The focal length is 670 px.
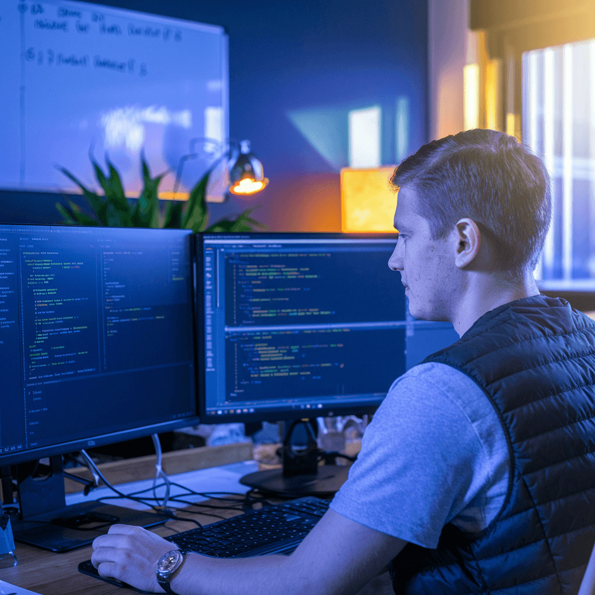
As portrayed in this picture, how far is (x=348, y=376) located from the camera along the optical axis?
4.64 feet

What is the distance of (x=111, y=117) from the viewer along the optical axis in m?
2.86

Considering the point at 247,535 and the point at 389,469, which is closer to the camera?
the point at 389,469

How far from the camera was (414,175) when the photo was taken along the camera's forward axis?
91 cm

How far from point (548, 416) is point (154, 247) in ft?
2.55

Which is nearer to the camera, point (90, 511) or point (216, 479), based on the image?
point (90, 511)

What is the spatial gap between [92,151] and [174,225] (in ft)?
2.44

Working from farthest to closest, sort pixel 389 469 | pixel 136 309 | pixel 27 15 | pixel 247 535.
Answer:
pixel 27 15
pixel 136 309
pixel 247 535
pixel 389 469

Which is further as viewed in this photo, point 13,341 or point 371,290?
point 371,290

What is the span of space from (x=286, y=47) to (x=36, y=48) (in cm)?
125

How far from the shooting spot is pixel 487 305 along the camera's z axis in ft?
2.88

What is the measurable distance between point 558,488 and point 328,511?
0.25 m

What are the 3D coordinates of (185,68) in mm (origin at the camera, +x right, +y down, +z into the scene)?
(-509, -1043, 3068)

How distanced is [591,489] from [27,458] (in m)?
0.81

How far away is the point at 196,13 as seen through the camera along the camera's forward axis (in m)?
3.11

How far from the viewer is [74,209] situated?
2.52m

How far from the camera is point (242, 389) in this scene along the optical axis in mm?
1348

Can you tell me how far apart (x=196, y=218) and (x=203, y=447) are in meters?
1.13

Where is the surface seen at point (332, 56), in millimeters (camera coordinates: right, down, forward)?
(183, -1278, 3570)

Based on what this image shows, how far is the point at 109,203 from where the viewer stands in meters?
2.39

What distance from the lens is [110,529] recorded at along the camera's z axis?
94cm

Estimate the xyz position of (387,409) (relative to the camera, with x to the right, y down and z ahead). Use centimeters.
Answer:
(10, 12, 73)

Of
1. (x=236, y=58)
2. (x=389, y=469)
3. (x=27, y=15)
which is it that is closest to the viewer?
(x=389, y=469)
